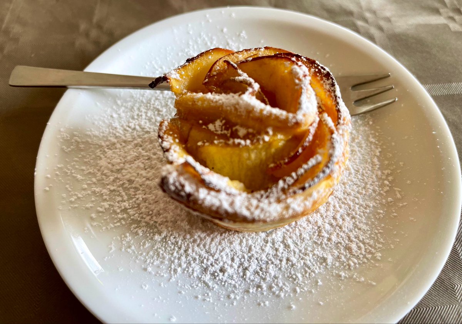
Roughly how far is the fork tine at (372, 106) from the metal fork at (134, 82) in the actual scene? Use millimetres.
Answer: 106 mm
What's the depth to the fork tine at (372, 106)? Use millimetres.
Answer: 191 mm
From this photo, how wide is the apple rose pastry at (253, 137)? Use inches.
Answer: 2.4 in
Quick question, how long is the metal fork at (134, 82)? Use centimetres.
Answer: 17.2 cm
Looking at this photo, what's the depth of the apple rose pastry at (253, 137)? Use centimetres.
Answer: 14.0 cm
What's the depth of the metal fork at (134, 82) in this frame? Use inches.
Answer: 7.8 in
